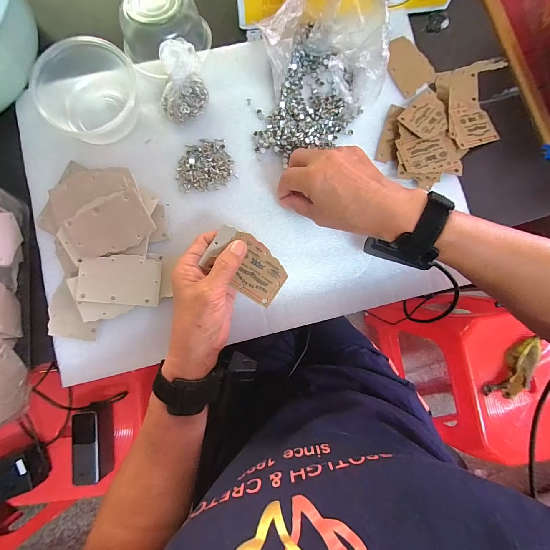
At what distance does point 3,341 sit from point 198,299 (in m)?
0.224

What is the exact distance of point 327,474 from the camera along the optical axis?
0.207 metres

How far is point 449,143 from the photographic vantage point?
341 millimetres

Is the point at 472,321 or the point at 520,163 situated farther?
the point at 472,321

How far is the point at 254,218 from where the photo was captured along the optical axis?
0.338m

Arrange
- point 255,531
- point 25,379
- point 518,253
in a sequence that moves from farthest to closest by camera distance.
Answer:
point 25,379 → point 518,253 → point 255,531

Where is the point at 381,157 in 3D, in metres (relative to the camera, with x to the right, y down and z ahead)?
(0.134, -0.148, 0.348)

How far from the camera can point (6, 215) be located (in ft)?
1.007

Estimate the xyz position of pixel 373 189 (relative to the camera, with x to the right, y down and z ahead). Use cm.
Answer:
(8.9, -7.7, 25.0)

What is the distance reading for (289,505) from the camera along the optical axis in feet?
0.615

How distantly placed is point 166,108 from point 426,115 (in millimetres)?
318

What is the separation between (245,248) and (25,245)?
28.2 cm

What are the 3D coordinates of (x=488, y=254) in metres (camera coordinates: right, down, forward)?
(0.176, -0.017, 0.228)

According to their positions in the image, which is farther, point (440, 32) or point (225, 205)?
point (440, 32)

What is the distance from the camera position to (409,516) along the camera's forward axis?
0.164m

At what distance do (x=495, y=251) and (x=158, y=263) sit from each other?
0.326 m

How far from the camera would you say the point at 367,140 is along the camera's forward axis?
0.351 meters

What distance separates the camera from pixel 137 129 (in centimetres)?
34.4

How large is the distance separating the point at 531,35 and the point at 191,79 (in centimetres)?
51.6

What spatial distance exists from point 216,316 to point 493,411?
668 millimetres

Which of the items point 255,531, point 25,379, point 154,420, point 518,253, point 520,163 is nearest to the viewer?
point 255,531

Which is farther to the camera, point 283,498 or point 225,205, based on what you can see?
point 225,205

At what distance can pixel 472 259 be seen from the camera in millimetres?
232
